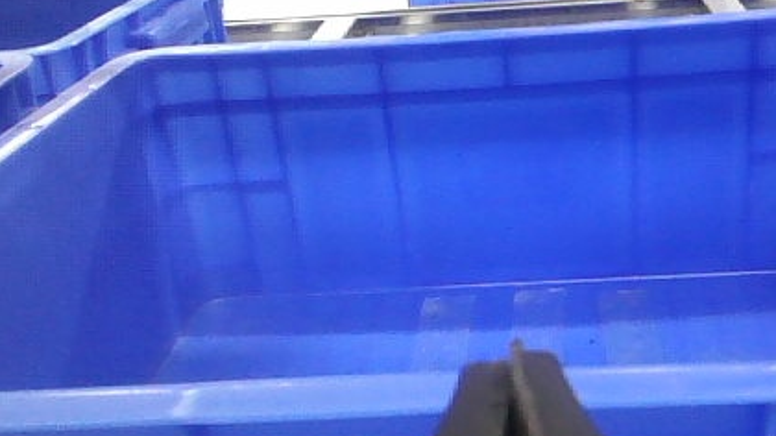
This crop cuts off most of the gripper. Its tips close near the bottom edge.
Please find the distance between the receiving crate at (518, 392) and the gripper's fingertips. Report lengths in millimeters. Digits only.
18

